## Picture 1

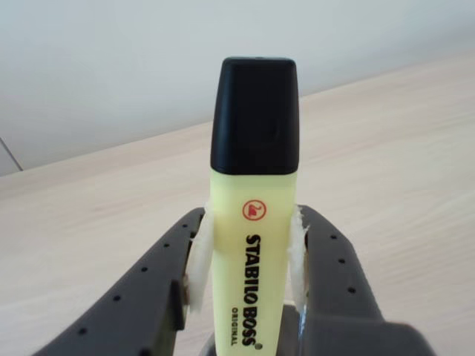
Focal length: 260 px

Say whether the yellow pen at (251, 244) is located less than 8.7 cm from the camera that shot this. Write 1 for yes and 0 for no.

0

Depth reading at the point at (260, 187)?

10.2 cm

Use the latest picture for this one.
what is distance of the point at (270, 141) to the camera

9.7 cm

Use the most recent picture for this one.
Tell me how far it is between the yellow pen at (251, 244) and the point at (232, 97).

6.1 cm

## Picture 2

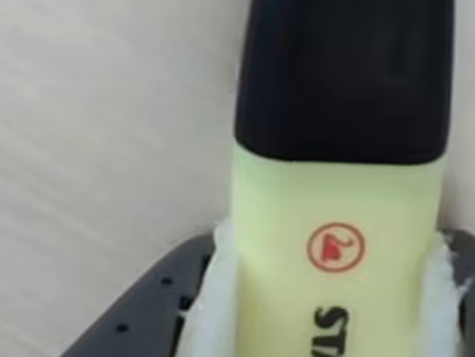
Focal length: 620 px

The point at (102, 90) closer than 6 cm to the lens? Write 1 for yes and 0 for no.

0

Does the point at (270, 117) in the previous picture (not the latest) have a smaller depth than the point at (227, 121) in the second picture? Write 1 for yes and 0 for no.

1

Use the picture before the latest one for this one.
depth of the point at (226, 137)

9.7 cm

